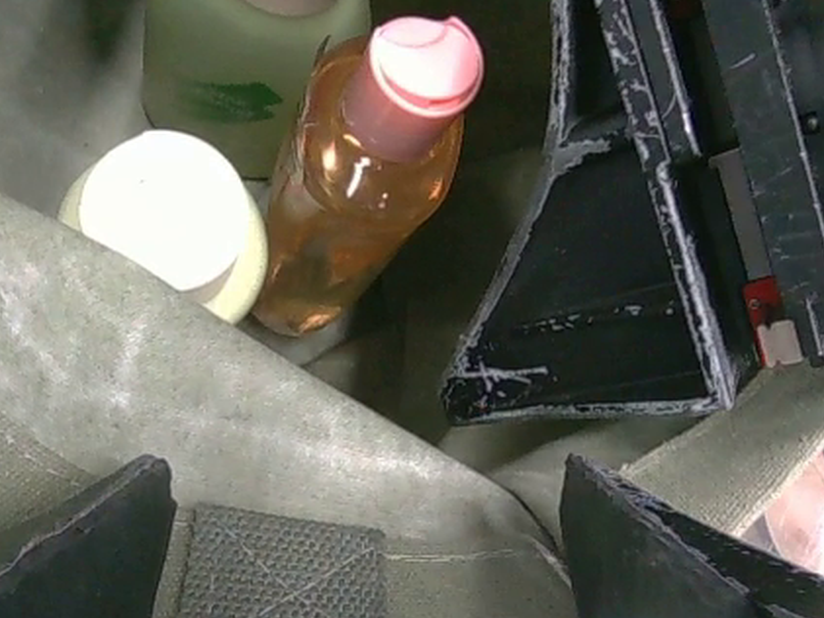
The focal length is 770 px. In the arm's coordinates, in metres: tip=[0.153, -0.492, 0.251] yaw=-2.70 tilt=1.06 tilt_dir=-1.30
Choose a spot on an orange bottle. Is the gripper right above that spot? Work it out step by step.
Orange bottle: at (349, 196)
Spot straight below the gripper: (361, 471)
Offset right in the image ~ 0.013 m
Offset up in the image ~ 0.083 m
Image right, in the arm's axes = (cos(yaw), sin(yaw)) = (cos(-2.70), sin(-2.70)) = (-0.904, -0.427)
Image up, in the arm's axes = (-sin(yaw), cos(yaw)) = (0.427, -0.904)
Move = offset right * image right + offset up * image up = 0.013 * (-0.904, -0.427) + 0.083 * (0.427, -0.904) = (0.024, -0.081) m
Goal = tip + move = (0.153, -0.492) + (0.024, -0.081) = (0.177, -0.573) m
Distance to move = sqrt(0.024**2 + (-0.081)**2) = 0.084 m
Lined up (within 0.02 m)? 0.084 >= 0.02, so no
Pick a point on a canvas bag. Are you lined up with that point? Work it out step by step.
Canvas bag: at (34, 390)
Spot straight below the gripper: (361, 471)
Offset right in the image ~ -0.063 m
Offset up in the image ~ 0.014 m
Image right, in the arm's axes = (cos(yaw), sin(yaw)) = (cos(-2.70), sin(-2.70)) = (-0.904, -0.427)
Image up, in the arm's axes = (-sin(yaw), cos(yaw)) = (0.427, -0.904)
Move = offset right * image right + offset up * image up = -0.063 * (-0.904, -0.427) + 0.014 * (0.427, -0.904) = (0.063, 0.014) m
Goal = tip + move = (0.153, -0.492) + (0.063, 0.014) = (0.216, -0.478) m
Distance to move = sqrt(0.063**2 + 0.014**2) = 0.065 m
Lined up (within 0.02 m)? 0.065 >= 0.02, so no
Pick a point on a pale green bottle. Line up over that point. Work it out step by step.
Pale green bottle: at (220, 55)
Spot straight below the gripper: (361, 471)
Offset right in the image ~ -0.024 m
Offset up in the image ~ 0.154 m
Image right, in the arm's axes = (cos(yaw), sin(yaw)) = (cos(-2.70), sin(-2.70)) = (-0.904, -0.427)
Image up, in the arm's axes = (-sin(yaw), cos(yaw)) = (0.427, -0.904)
Move = offset right * image right + offset up * image up = -0.024 * (-0.904, -0.427) + 0.154 * (0.427, -0.904) = (0.087, -0.129) m
Goal = tip + move = (0.153, -0.492) + (0.087, -0.129) = (0.240, -0.621) m
Distance to move = sqrt(0.087**2 + (-0.129)**2) = 0.156 m
Lined up already (within 0.02 m)? 0.156 >= 0.02, so no
